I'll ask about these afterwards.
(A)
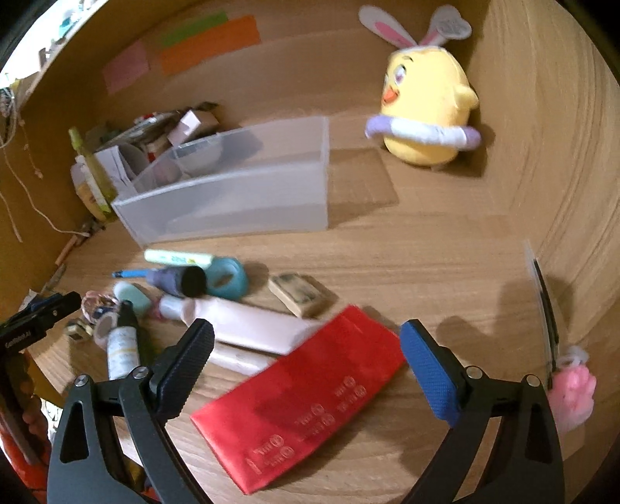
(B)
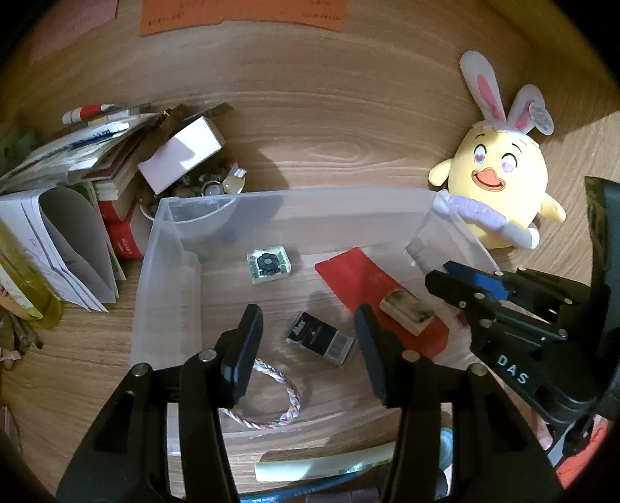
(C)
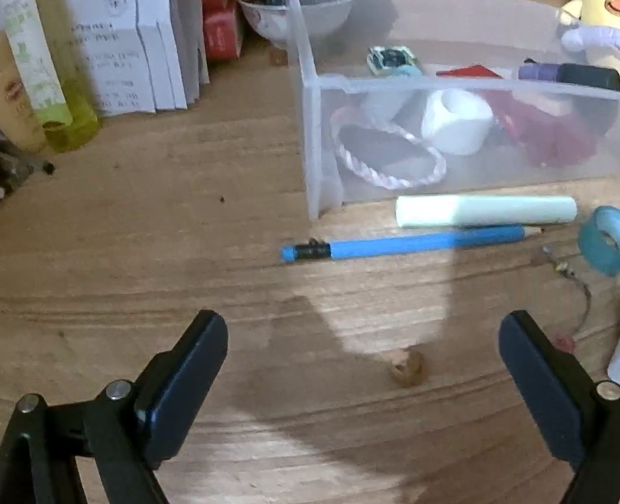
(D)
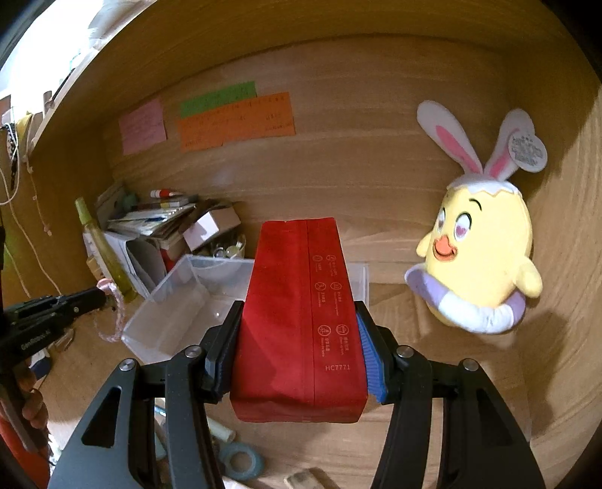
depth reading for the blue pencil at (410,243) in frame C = 16.7 cm
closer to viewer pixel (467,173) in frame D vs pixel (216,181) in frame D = Pixel (467,173) in frame D
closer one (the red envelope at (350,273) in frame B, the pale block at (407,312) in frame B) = The pale block
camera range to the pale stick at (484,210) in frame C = 16.8 cm
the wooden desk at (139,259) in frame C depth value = 17.3 cm
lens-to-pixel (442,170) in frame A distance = 28.4 cm
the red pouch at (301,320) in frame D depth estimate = 9.8 cm
